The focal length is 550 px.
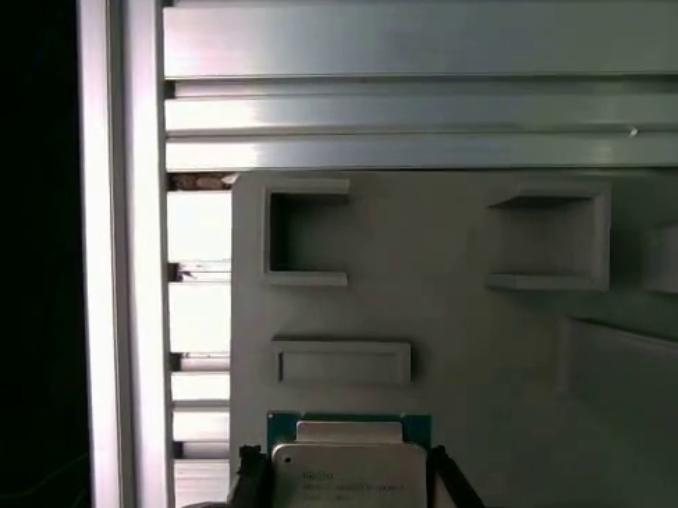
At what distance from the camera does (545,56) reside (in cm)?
24.7

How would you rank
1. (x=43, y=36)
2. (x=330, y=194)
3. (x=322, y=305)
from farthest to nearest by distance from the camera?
(x=43, y=36)
(x=322, y=305)
(x=330, y=194)

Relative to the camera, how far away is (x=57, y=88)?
1.026 metres

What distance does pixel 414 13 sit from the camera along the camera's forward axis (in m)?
0.245

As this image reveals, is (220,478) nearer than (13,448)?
Yes

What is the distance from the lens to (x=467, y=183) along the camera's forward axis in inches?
9.42

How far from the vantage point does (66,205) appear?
3.375 ft

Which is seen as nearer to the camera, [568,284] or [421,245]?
[568,284]

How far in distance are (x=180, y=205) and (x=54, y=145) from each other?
0.934 metres

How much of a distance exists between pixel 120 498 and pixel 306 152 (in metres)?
0.175

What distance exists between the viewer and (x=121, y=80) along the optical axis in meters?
0.241

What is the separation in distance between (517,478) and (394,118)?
16.5cm

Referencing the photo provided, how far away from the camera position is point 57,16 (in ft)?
3.365

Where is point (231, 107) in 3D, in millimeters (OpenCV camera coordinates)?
(-47, -64, 242)

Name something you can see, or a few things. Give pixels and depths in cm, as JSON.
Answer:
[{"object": "fixture plate", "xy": [492, 384], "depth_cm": 23.8}]

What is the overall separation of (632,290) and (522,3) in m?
0.132

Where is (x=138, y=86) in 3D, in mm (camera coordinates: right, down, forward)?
(-88, -73, 240)

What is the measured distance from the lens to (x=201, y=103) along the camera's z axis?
24.2 cm
